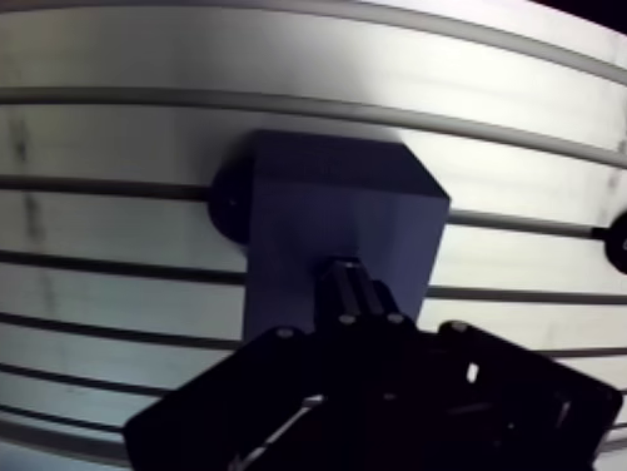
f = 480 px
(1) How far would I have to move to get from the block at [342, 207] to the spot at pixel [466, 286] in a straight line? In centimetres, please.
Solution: ~14.2 centimetres
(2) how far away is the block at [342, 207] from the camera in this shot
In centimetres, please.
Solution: Depth: 17.5 centimetres.
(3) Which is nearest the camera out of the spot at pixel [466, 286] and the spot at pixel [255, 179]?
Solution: Looks like the spot at pixel [255, 179].
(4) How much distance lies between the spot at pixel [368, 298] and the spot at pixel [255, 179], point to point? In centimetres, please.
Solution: 5.7 centimetres or so.
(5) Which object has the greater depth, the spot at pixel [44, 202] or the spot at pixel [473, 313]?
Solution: The spot at pixel [473, 313] is deeper.
